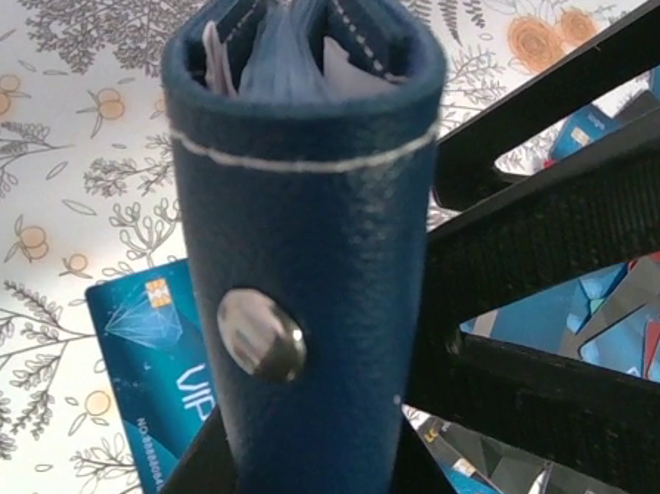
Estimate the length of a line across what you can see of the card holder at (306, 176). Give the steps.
Actual span ≈ 1.9 cm
Edge pixels: (188, 249), (425, 217)
Span in the image = √((425 − 188)² + (249 − 217)²) = 239 px
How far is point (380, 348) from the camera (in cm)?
5.2
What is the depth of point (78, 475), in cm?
23.1
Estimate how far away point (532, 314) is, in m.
0.311
